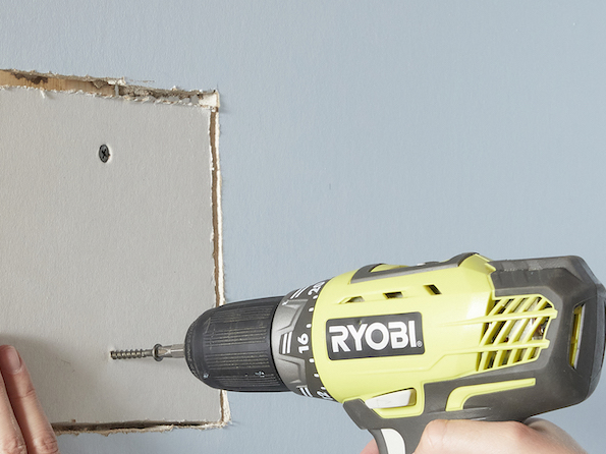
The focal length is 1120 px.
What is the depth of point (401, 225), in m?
0.672
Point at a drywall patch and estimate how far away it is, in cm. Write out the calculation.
Pixel: (101, 241)
Edge pixels: (76, 77), (127, 429)
Apparent size = √((127 - 76)² + (429 - 77)²) = 356 px
True size ≈ 18.9 cm
Depth = focal length × true size / apparent size = 1120 × 18.9 / 356 = 59.5 cm
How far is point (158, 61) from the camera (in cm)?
60.8
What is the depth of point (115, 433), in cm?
59.7
